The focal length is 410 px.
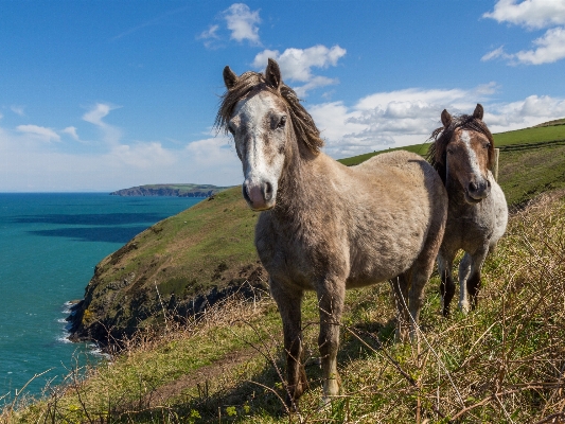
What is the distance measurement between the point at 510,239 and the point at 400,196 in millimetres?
5547

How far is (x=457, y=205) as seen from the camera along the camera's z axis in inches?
239

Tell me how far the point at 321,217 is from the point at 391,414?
6.13 ft

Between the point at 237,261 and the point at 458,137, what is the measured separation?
27.1 metres

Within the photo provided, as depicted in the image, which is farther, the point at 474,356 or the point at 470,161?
the point at 470,161

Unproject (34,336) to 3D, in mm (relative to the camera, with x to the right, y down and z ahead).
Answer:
(-23074, 11586, 38033)

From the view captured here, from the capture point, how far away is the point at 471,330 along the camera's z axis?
4315mm

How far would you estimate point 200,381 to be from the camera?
265 inches

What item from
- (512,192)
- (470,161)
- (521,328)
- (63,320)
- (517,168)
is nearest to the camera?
(521,328)

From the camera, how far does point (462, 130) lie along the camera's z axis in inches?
229

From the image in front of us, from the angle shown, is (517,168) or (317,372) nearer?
(317,372)

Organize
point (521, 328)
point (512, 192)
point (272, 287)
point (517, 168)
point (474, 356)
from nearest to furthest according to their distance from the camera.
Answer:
point (474, 356), point (521, 328), point (272, 287), point (512, 192), point (517, 168)

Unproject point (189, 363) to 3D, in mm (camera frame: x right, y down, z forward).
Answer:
(-1793, 2903, 7861)

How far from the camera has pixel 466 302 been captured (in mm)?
6453

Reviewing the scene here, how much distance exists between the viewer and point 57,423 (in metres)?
5.09

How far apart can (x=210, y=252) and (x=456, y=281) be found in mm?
27230

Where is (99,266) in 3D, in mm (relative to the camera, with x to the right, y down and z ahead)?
(-19062, 5674, 42507)

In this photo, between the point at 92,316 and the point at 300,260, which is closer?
the point at 300,260

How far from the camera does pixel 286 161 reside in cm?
406

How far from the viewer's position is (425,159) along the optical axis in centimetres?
668

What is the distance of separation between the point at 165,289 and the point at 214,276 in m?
4.12

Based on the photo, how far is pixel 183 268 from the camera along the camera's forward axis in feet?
110

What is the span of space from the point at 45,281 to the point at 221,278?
42.8 meters
